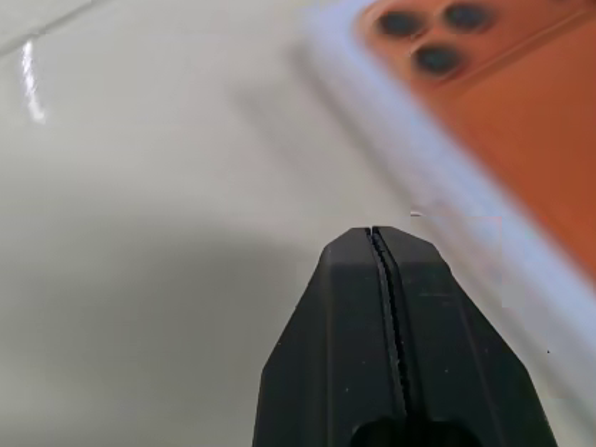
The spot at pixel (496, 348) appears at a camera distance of 6.6 cm.
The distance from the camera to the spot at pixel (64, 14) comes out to 21.1 cm.
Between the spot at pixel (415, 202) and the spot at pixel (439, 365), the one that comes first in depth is the spot at pixel (439, 365).
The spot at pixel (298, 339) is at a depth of 6.8 cm.
